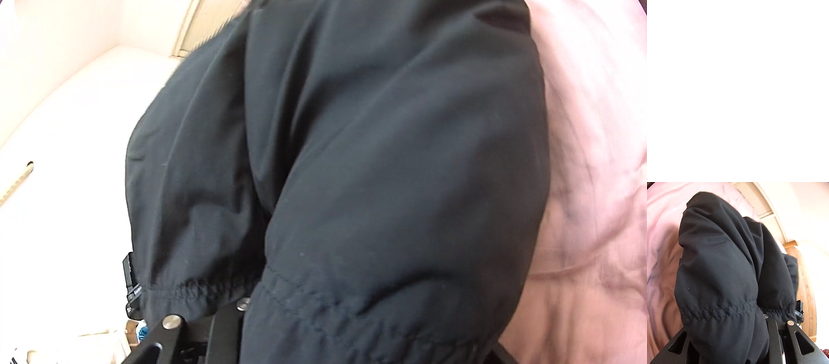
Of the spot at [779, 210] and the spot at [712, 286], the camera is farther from the spot at [779, 210].
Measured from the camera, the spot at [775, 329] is 57 mm away.
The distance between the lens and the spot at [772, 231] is 1312 mm.
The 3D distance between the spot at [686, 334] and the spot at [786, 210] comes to 1452 mm.
